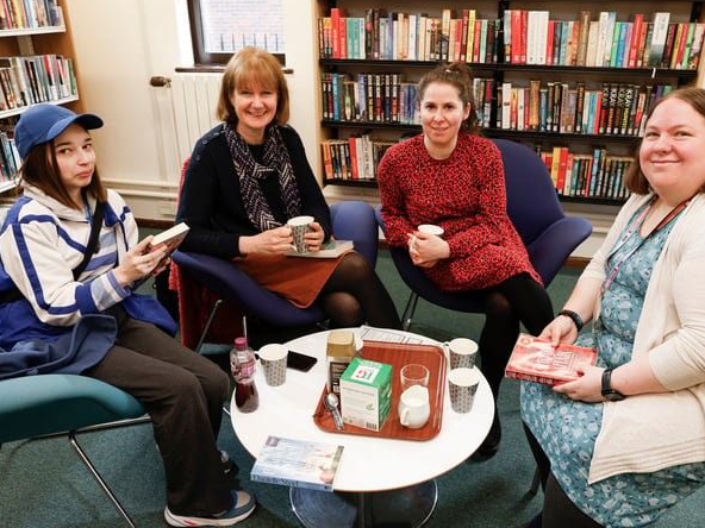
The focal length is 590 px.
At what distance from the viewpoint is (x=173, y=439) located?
1.64 meters

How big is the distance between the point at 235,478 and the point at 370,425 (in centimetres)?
75

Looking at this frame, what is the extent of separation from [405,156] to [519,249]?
58 cm

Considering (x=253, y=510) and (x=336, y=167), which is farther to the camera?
(x=336, y=167)

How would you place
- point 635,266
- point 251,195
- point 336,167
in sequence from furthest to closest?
1. point 336,167
2. point 251,195
3. point 635,266

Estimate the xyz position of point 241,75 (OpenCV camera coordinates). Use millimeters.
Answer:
(-395, -671, 2120)

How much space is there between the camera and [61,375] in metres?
1.52

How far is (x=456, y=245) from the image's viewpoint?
7.21 feet

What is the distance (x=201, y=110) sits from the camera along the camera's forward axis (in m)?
3.78

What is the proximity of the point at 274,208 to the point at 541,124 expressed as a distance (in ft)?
5.69

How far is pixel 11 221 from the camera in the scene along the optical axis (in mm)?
1616

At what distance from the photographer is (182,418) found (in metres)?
1.63

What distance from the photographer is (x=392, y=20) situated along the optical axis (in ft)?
10.7

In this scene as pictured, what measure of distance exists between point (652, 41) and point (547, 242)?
140cm

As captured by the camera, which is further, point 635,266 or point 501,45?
point 501,45

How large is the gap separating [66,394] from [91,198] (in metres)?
0.64

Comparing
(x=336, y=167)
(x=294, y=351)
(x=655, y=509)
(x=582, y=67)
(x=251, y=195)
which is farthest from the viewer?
(x=336, y=167)

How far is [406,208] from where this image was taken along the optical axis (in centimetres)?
241

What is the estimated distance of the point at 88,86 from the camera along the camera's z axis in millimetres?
4004

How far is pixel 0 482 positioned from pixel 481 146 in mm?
2074

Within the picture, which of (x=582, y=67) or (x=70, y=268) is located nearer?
(x=70, y=268)

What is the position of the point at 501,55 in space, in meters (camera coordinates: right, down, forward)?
(0.82, -1.14, 3.21)

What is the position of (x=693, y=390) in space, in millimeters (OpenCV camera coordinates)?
(767, 285, 1292)
